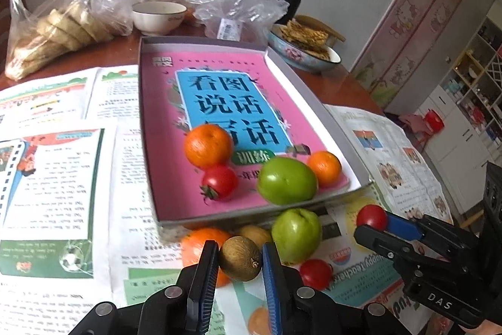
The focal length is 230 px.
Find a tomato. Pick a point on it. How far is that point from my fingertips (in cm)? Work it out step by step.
Where the fingertips would meet: at (241, 248), depth: about 13.1 cm
Tomato: at (220, 181), depth: about 17.7 cm
Forward = object depth - fingertip depth = 17.7 - 13.1 = 4.6 cm
Right of the fingertips: about -1.7 cm
Down from the fingertips: about -3.9 cm
Distance = sqrt(forward^2 + right^2 + down^2) = sqrt(4.6^2 + (-1.7)^2 + (-3.9)^2) = 6.3 cm
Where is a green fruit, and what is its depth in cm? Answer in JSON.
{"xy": [287, 181], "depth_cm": 18.1}
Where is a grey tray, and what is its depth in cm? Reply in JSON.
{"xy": [323, 113], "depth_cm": 28.7}
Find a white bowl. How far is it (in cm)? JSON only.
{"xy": [159, 16], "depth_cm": 30.9}
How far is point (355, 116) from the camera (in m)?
0.392
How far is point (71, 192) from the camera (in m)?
0.166
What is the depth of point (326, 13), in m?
1.055
